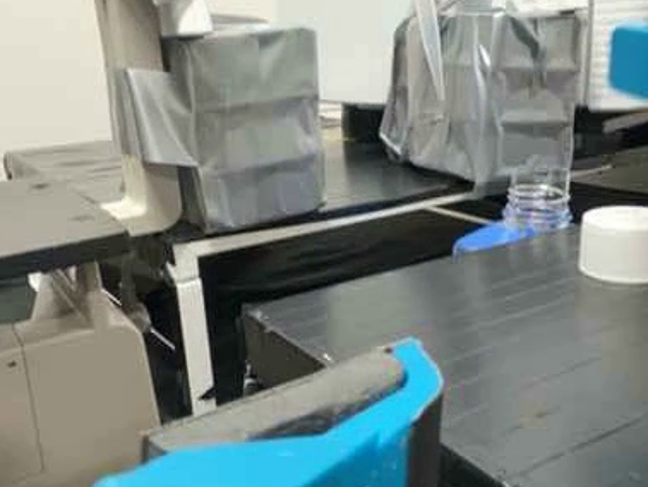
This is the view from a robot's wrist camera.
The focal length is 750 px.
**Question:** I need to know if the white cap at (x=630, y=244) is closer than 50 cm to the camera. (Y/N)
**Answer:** Y

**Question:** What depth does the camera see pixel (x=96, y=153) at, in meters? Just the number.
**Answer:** 0.809

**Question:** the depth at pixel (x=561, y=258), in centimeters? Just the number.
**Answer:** 37.3

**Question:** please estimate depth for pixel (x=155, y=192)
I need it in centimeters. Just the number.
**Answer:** 43.1

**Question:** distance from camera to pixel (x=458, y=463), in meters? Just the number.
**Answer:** 0.208

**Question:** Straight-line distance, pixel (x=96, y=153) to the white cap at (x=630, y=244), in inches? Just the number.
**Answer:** 24.2

